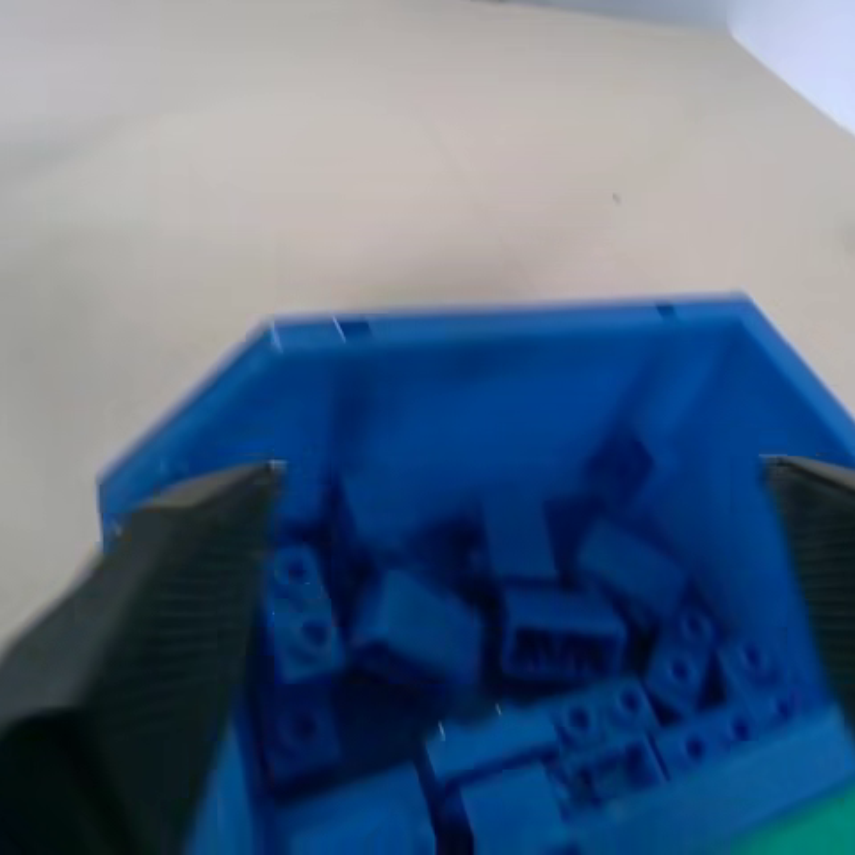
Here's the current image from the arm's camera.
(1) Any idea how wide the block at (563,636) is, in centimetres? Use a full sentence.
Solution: To grasp the block at (563,636), the gripper must open about 2.4 cm.
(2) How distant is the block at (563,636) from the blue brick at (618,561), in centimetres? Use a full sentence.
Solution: The 3D distance between the blue brick at (618,561) and the block at (563,636) comes to 3.2 cm.
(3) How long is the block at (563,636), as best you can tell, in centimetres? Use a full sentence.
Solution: The actual length of the block at (563,636) is close to 3.5 cm.
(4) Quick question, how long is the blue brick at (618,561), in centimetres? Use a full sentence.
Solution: Lengthwise, the blue brick at (618,561) comes in at around 3.3 cm.
